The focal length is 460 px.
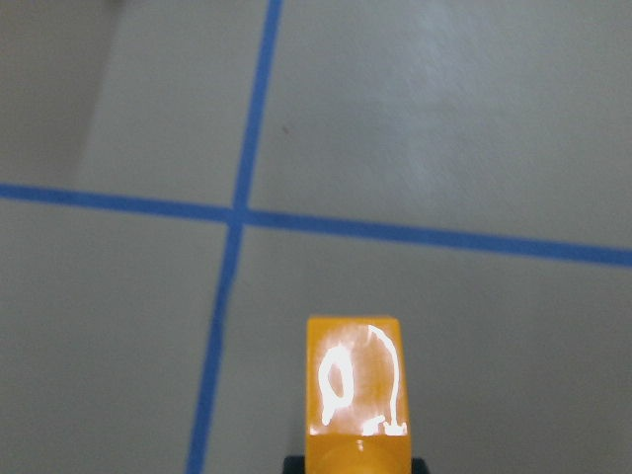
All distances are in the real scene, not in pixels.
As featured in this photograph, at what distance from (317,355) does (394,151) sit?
0.557 feet

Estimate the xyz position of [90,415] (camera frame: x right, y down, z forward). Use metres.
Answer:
(-0.127, 0.101, 0.255)

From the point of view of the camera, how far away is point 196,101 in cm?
29.8

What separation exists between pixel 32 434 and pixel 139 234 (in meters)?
0.127

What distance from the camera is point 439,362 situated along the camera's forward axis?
0.806ft

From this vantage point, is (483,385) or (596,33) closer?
(483,385)

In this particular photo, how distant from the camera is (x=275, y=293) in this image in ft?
0.861

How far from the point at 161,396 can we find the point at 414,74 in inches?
9.62

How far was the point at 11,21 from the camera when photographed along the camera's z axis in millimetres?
328

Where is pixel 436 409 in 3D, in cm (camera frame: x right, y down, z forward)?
(6.3, 9.1, 24.0)

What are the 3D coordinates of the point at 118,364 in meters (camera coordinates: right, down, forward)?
(-0.113, 0.074, 0.260)

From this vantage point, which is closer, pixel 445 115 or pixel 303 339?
pixel 303 339

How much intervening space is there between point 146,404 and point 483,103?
0.867ft

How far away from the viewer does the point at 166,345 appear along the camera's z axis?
261 millimetres

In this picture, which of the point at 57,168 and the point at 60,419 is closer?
the point at 60,419

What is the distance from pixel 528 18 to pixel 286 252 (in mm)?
214

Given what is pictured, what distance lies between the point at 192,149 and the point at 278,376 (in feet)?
0.491

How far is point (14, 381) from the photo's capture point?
0.264 meters

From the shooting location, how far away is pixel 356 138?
281 millimetres

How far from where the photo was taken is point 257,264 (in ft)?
0.877

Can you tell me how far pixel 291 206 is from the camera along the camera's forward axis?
0.274 m
